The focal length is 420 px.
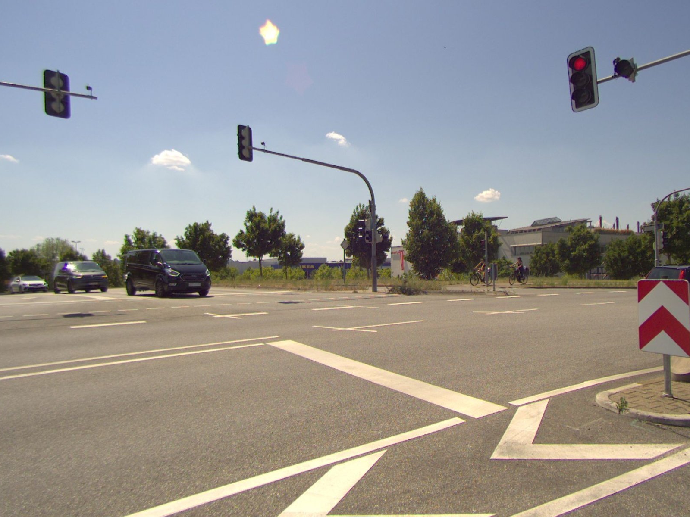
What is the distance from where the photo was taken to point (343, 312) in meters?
11.2

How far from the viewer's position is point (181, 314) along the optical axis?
1040cm

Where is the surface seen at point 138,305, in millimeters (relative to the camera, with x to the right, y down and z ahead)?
(-5979, 1302, 12589)

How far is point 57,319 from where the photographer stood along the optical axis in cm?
950

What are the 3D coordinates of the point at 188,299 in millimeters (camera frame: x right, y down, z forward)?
(-5246, 1320, 14492)

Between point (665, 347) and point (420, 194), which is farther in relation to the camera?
point (420, 194)

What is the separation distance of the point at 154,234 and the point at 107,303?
178 feet

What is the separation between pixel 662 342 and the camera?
4.29 meters

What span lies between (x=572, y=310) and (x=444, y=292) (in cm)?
650

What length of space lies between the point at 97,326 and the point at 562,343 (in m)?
8.92

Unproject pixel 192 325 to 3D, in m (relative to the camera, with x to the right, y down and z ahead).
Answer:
(-3.18, 1.35, 9.07)

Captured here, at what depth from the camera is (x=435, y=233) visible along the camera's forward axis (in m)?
37.6

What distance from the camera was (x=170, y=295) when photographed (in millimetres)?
16232

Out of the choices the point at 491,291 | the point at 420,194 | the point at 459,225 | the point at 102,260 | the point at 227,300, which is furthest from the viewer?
the point at 102,260

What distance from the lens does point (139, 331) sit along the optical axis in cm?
794

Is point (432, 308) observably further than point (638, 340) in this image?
Yes

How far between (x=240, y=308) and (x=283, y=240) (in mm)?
44468

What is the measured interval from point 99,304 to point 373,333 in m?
8.99

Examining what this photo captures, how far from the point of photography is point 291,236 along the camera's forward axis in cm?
5668

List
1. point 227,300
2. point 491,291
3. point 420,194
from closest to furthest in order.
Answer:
1. point 227,300
2. point 491,291
3. point 420,194

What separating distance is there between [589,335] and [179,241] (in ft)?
184

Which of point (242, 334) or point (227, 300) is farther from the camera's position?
point (227, 300)

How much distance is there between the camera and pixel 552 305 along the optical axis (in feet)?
44.8
